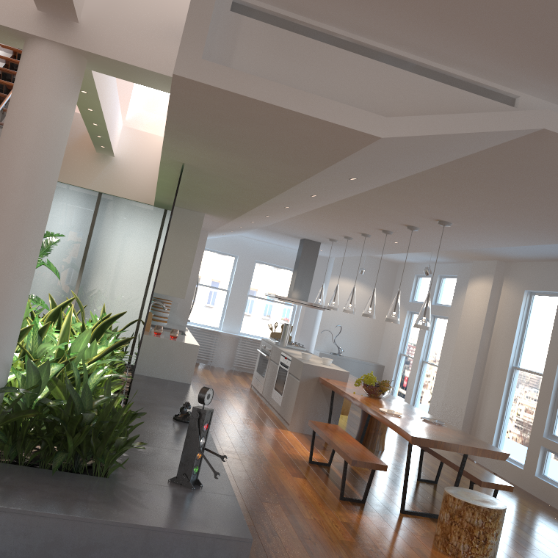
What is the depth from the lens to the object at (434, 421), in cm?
616.9
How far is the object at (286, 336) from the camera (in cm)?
977.0
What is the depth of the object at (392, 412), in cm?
610.6
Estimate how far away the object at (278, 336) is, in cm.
1067.0
